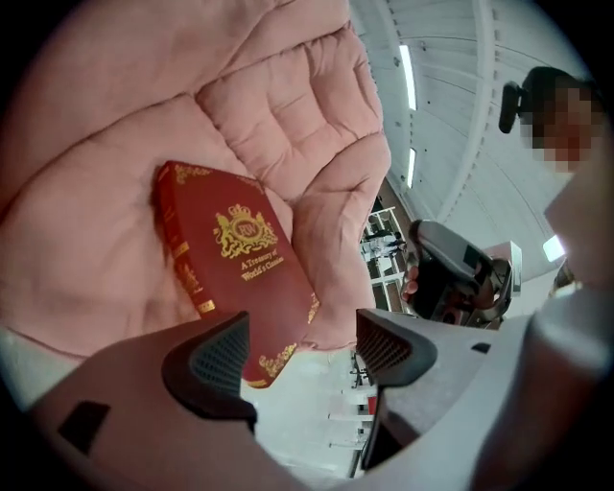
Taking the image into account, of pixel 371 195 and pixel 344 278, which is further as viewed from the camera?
pixel 371 195

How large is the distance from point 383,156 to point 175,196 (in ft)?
2.001

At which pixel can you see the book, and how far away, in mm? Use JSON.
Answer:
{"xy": [231, 269], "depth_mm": 142}

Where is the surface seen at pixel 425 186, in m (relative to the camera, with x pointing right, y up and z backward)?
(3.122, 1.513, -3.008)

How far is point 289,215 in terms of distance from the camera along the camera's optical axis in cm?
36.7

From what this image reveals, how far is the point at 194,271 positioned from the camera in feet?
0.373

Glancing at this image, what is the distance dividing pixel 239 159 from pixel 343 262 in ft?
1.056

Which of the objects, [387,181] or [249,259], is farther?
[387,181]

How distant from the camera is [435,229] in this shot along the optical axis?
117mm

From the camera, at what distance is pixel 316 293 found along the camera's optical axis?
0.879 ft

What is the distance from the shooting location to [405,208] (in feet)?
13.212

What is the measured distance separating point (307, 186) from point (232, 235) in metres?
0.320

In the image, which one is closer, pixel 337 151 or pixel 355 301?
pixel 355 301

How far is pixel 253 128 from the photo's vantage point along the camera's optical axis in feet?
0.834

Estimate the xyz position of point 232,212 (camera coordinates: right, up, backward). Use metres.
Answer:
(-0.093, 0.041, -0.171)

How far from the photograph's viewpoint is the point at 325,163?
41.5 cm

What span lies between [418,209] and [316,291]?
16.150ft

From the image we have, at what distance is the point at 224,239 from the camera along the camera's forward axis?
14.8 cm
